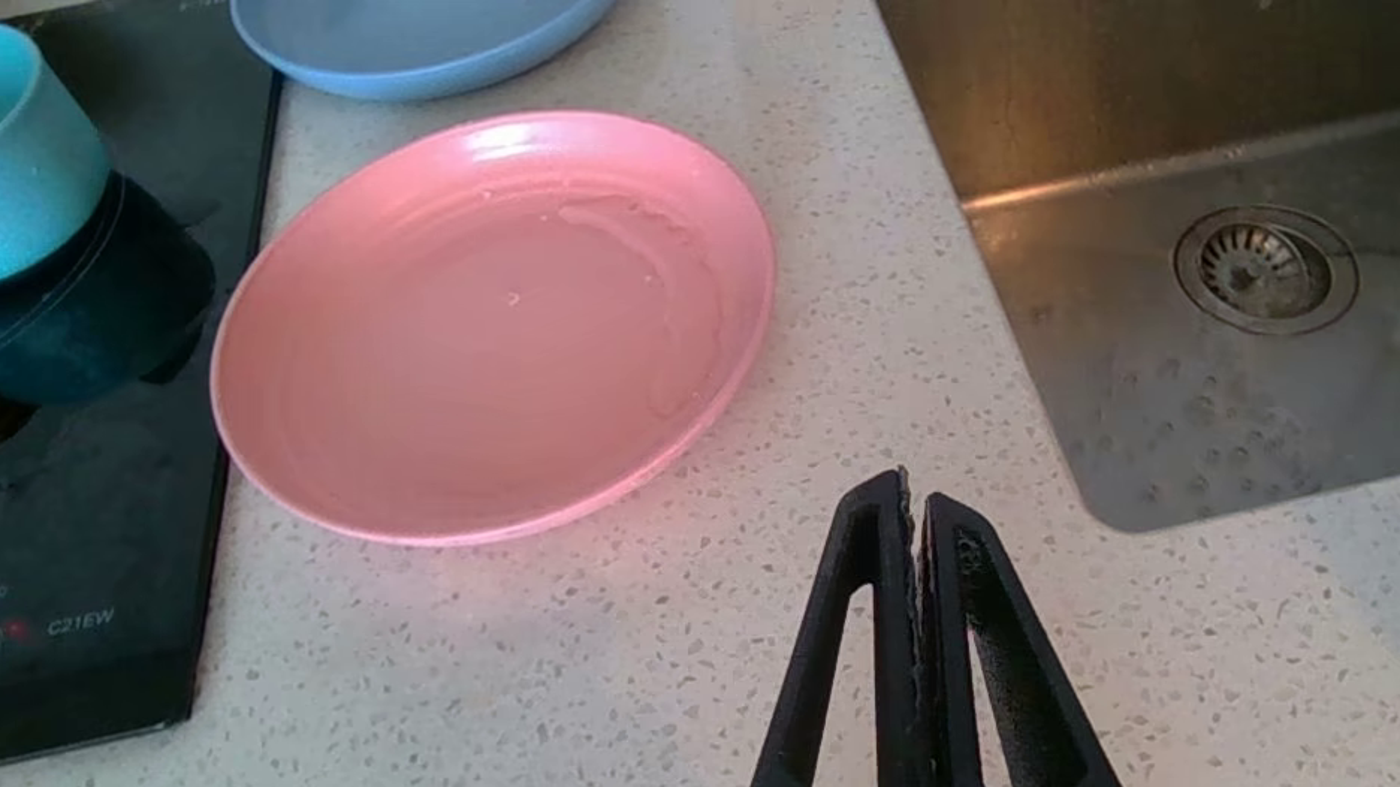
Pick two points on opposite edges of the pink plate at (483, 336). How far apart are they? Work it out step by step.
Real span: about 19.9 cm
Opposite edges: (235, 461), (756, 201)
Apparent span = sqrt((756 - 235)^2 + (461 - 201)^2) = 582 px
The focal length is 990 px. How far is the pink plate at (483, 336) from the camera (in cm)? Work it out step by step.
Distance from the camera = focal length * real span / apparent span = 990 * 19.9 / 582 = 33.9 cm
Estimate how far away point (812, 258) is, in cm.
37.7
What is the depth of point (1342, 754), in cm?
26.8
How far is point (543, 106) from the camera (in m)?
0.441
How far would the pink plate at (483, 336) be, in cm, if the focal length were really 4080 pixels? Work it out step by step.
Distance from the camera = focal length * real span / apparent span = 4080 * 19.9 / 582 = 139.5 cm
